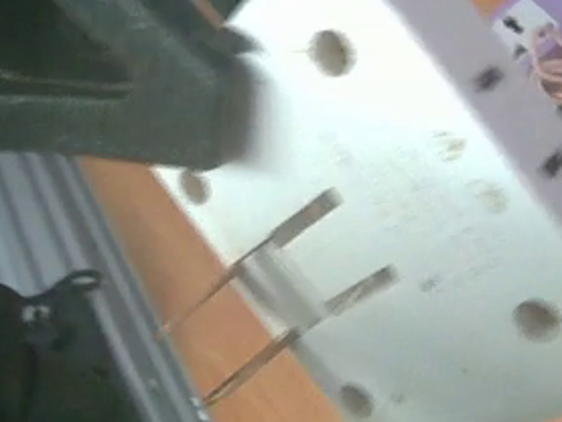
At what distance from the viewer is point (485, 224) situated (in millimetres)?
90

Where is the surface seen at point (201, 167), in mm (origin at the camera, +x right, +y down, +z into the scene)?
(-10, -6, 107)

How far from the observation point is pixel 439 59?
86 millimetres

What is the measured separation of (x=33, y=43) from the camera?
138 mm

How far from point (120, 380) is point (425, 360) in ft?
1.477

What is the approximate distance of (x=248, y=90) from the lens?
10.2 centimetres

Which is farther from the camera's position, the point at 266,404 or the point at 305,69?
the point at 266,404

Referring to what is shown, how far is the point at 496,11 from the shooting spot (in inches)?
17.67

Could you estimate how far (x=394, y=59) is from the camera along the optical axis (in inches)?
3.47

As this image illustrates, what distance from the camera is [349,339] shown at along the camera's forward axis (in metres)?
0.112

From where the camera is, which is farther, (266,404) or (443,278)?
(266,404)

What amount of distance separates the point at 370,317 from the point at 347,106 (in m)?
0.030

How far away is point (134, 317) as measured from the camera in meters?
0.557

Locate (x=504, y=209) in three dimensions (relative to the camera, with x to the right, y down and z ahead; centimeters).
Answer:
(2.5, 0.0, 8.8)

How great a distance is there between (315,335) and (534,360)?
33 millimetres

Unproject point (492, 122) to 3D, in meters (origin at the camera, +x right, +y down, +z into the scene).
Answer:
(0.023, -0.010, 0.087)

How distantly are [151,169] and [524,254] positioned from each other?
0.541m

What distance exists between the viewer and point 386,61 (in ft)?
0.291
